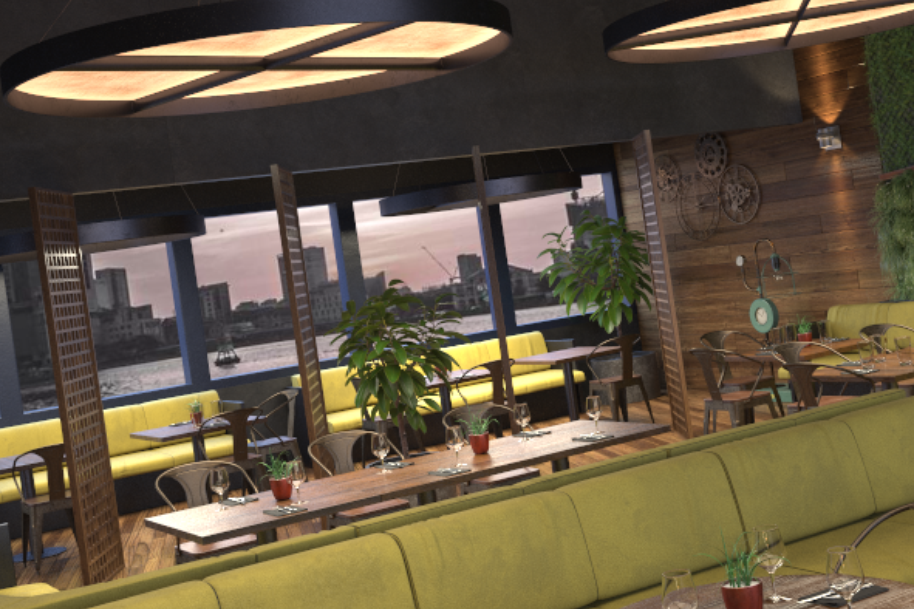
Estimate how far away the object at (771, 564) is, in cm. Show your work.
Endpoints: (766, 526), (778, 602)
Real size ≈ 21.5 cm
Size in the image = √((778 - 766)² + (602 - 526)²) = 77 px
Focal length ≈ 1370 px
Depth = focal length · real size / size in the image = 1370 · 21.5 / 77 = 382.5 cm
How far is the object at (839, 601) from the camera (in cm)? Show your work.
Endpoints: (798, 603), (888, 589)
Real size ≈ 25.2 cm
Size in the image = √((888 - 798)² + (603 - 589)²) = 91 px
Depth = focal length · real size / size in the image = 1370 · 25.2 / 91 = 379.4 cm
